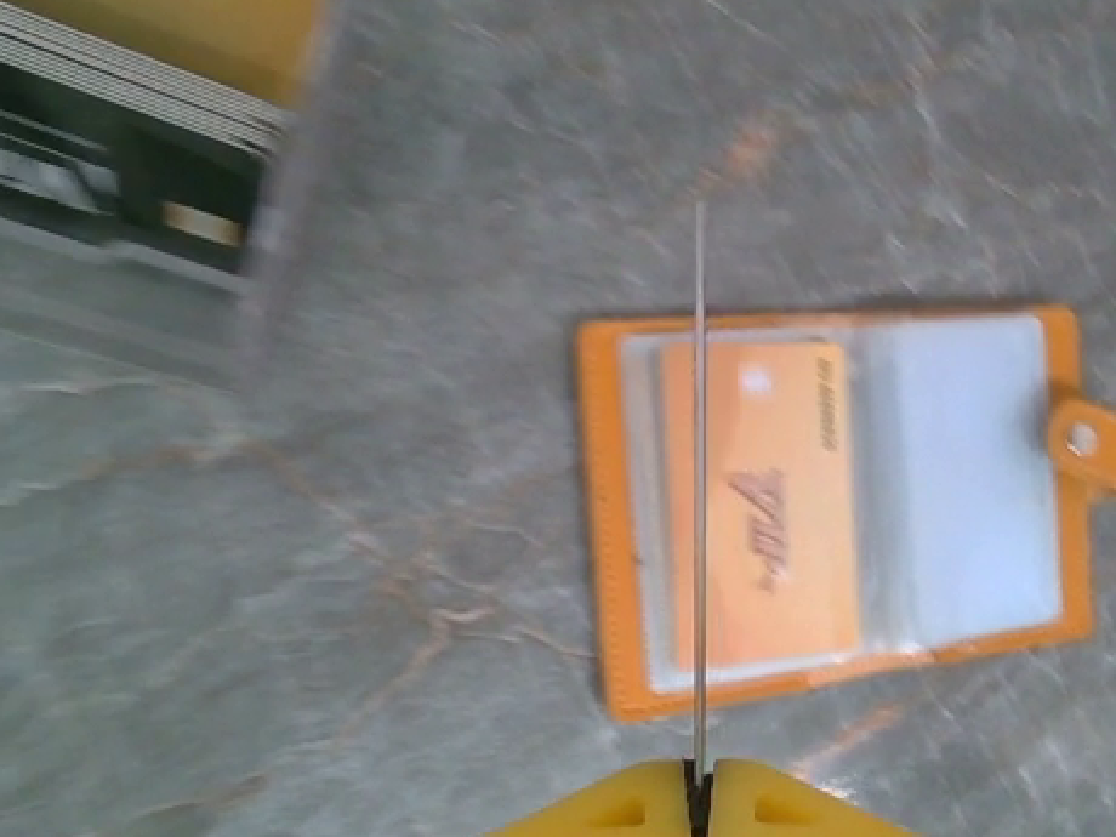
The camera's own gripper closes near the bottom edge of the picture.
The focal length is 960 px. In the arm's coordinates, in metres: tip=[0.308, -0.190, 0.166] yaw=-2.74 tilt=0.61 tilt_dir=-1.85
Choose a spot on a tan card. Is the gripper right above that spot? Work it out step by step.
Tan card: at (782, 464)
Where the gripper would land: (454, 611)
Gap right in the image ≈ 0.087 m
Gap up in the image ≈ 0.035 m
Image right, in the arm's axes = (cos(yaw), sin(yaw)) = (cos(-2.74), sin(-2.74)) = (-0.920, -0.391)
Image up, in the arm's axes = (-sin(yaw), cos(yaw)) = (0.391, -0.920)
Move = gap right * image right + gap up * image up = 0.087 * (-0.920, -0.391) + 0.035 * (0.391, -0.920) = (-0.066, -0.066) m
Target = tip + move = (0.308, -0.190) + (-0.066, -0.066) = (0.242, -0.256) m
Distance to move = sqrt((-0.066)^2 + (-0.066)^2) = 0.093 m
Lined up (within 0.02 m)? 0.093 >= 0.02, so no
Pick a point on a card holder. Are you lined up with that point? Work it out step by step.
Card holder: at (971, 471)
Where the gripper would land: (454, 611)
Gap right in the image ≈ 0.148 m
Gap up in the image ≈ 0.032 m
Image right, in the arm's axes = (cos(yaw), sin(yaw)) = (cos(-2.74), sin(-2.74)) = (-0.920, -0.391)
Image up, in the arm's axes = (-sin(yaw), cos(yaw)) = (0.391, -0.920)
Move = gap right * image right + gap up * image up = 0.148 * (-0.920, -0.391) + 0.032 * (0.391, -0.920) = (-0.124, -0.087) m
Target = tip + move = (0.308, -0.190) + (-0.124, -0.087) = (0.184, -0.277) m
Distance to move = sqrt((-0.124)^2 + (-0.087)^2) = 0.151 m
Lined up (within 0.02 m)? 0.151 >= 0.02, so no
